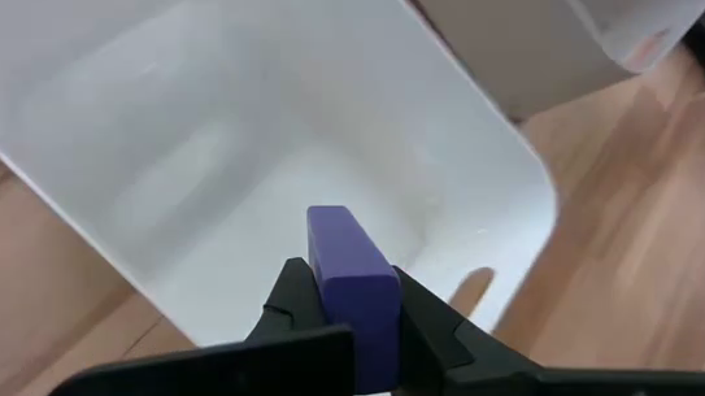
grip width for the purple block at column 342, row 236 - 14 millimeters.
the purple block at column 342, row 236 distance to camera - 97 millimeters.
